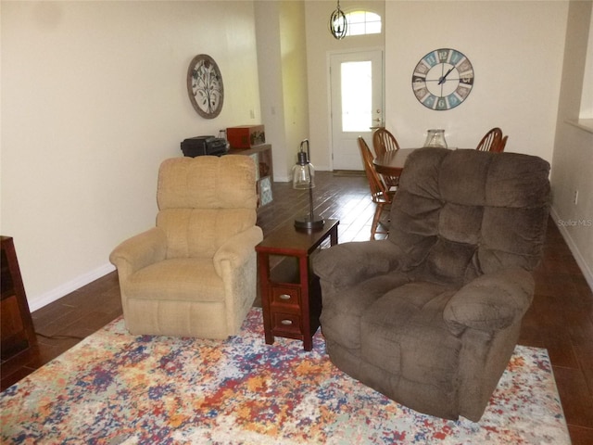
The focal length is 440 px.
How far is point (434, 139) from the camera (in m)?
4.092
